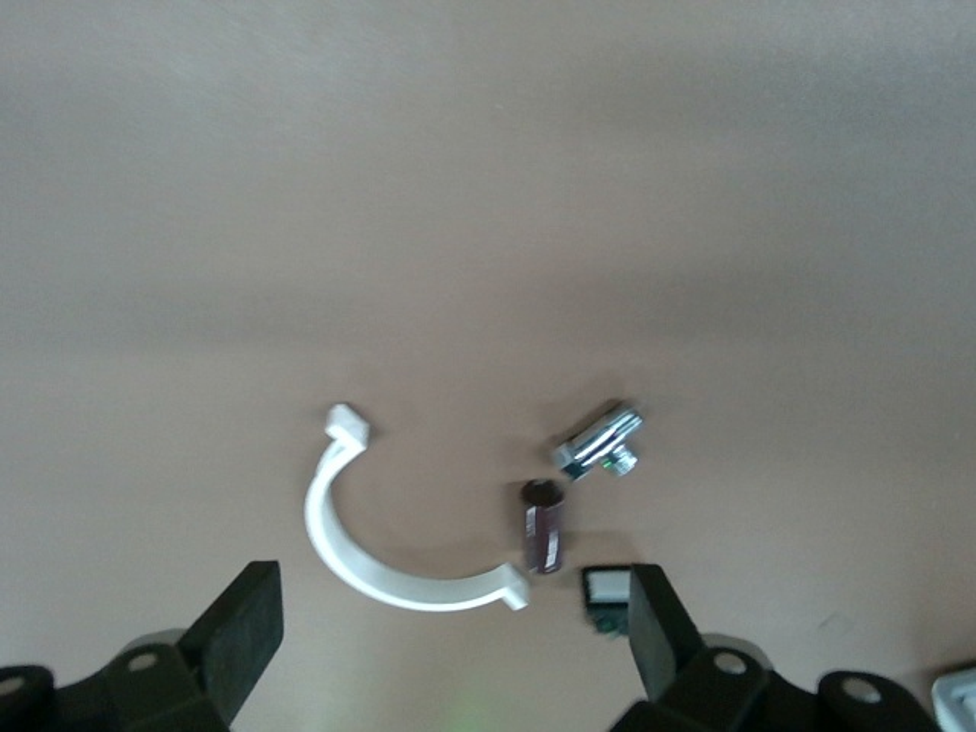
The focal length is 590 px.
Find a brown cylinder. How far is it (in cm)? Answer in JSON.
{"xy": [540, 494], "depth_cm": 39.2}
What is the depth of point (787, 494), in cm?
40.6
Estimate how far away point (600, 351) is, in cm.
35.9
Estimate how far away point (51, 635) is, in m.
0.494
